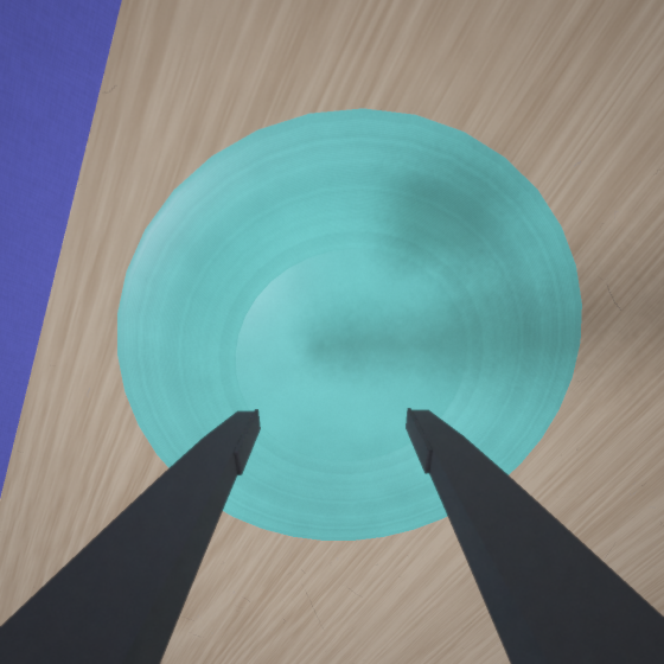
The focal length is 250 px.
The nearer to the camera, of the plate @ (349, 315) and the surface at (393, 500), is the plate @ (349, 315).
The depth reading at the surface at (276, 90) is 10.3 cm.
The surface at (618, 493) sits 18.5 cm from the camera.
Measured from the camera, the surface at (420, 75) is 10.3 cm away.
